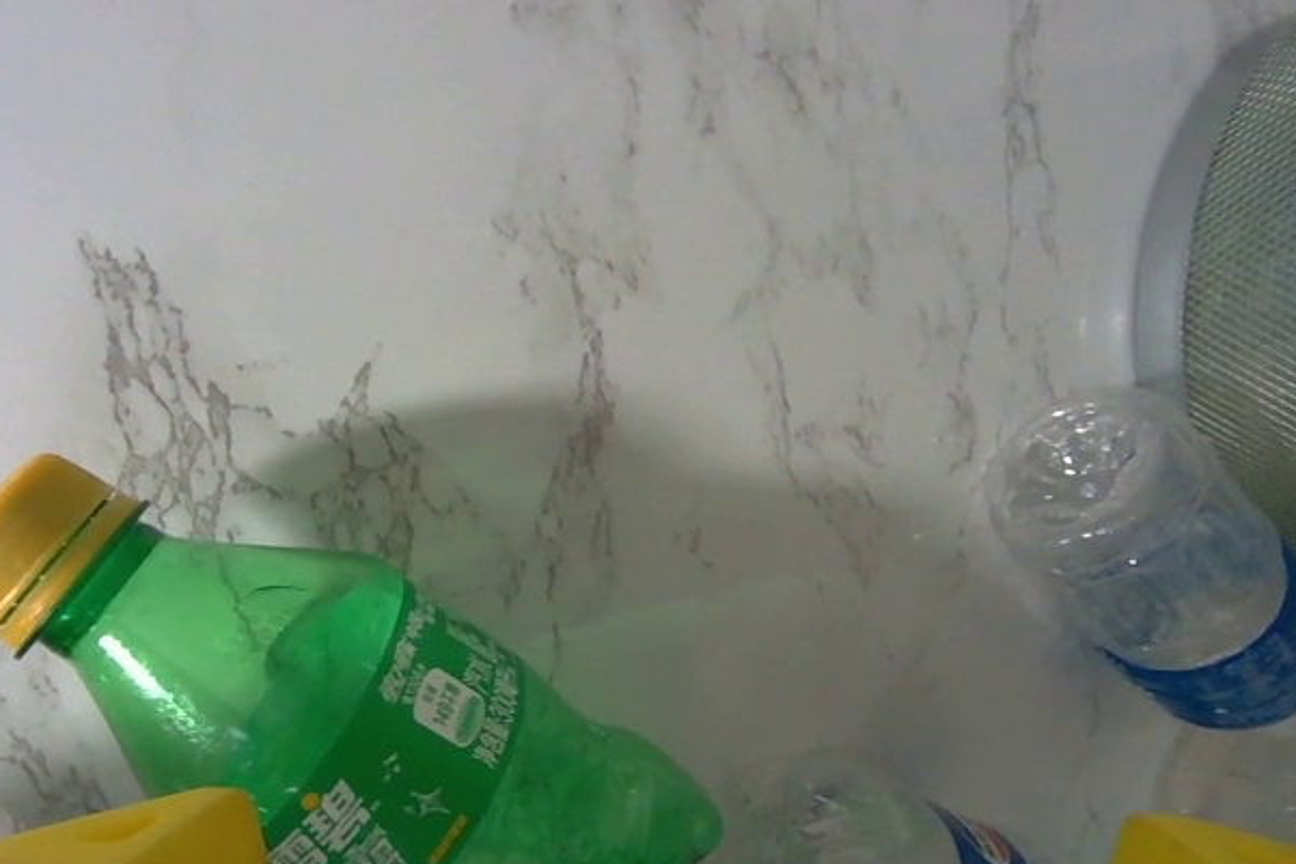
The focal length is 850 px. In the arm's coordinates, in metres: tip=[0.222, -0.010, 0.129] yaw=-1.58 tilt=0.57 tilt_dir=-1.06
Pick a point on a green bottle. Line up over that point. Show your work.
Green bottle: at (438, 802)
Spot straight below the gripper: (399, 528)
Offset right in the image ≈ -0.012 m (measured in the arm's xy plane; from this camera angle, the point appears right of the landing spot)
Offset up in the image ≈ -0.027 m
Image right, in the arm's axes = (cos(yaw), sin(yaw)) = (cos(-1.58), sin(-1.58)) = (-0.009, -1.000)
Image up, in the arm's axes = (-sin(yaw), cos(yaw)) = (1.000, -0.009)
Move = offset right × image right + offset up × image up = -0.012 × (-0.009, -1.000) + (-0.027) × (1.000, -0.009) = (-0.027, 0.012) m
Target = tip + move = (0.222, -0.010) + (-0.027, 0.012) = (0.195, 0.002) m
Distance to move = √((-0.027)² + 0.012²) = 0.030 m
Lined up to begin with (within 0.02 m)? 0.030 ≥ 0.02, so no
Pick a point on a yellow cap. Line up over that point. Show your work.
Yellow cap: at (22, 548)
Spot straight below the gripper: (399, 528)
Offset right in the image ≈ -0.066 m
Offset up in the image ≈ 0.016 m (measured in the arm's xy plane; from this camera angle, the point appears below the landing spot)
Image right, in the arm's axes = (cos(yaw), sin(yaw)) = (cos(-1.58), sin(-1.58)) = (-0.009, -1.000)
Image up, in the arm's axes = (-sin(yaw), cos(yaw)) = (1.000, -0.009)
Move = offset right × image right + offset up × image up = -0.066 × (-0.009, -1.000) + 0.016 × (1.000, -0.009) = (0.017, 0.066) m
Target = tip + move = (0.222, -0.010) + (0.017, 0.066) = (0.239, 0.056) m
Distance to move = √(0.017² + 0.066²) = 0.068 m
Lined up to begin with (within 0.02 m)? 0.068 ≥ 0.02, so no
